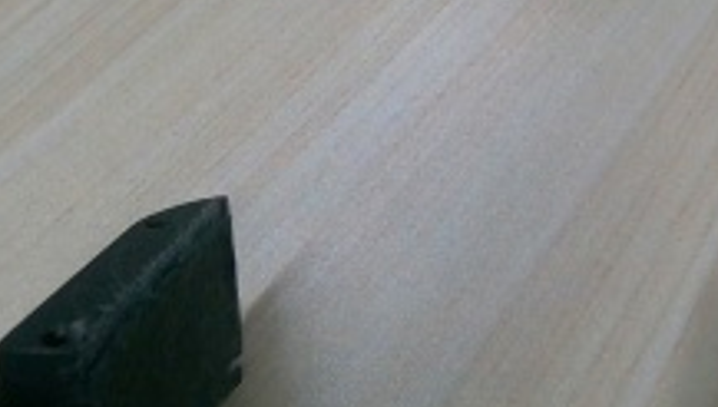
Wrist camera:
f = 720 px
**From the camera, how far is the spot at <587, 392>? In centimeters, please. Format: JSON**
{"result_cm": 9.7}

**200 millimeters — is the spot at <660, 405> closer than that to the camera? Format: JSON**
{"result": true}

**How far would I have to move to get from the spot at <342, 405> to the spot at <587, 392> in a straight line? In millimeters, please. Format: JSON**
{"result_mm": 34}

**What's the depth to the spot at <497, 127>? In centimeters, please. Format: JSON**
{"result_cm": 11.9}

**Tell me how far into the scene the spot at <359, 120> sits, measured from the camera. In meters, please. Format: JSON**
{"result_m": 0.122}

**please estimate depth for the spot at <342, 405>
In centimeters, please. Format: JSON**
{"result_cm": 10.1}

